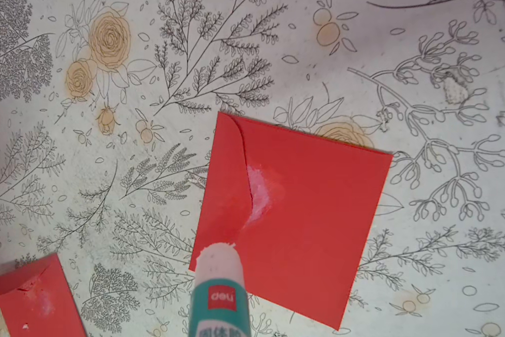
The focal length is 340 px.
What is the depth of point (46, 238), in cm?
32.0
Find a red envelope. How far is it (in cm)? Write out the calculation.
Location: (291, 197)
Edge pixels: (204, 194), (365, 242)
Size in the image = √((365 - 204)² + (242 - 194)²) = 168 px
True size ≈ 11.0 cm
Depth = focal length × true size / size in the image = 340 × 11.0 / 168 = 22.3 cm
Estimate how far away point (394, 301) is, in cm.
20.7
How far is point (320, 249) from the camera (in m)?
0.22
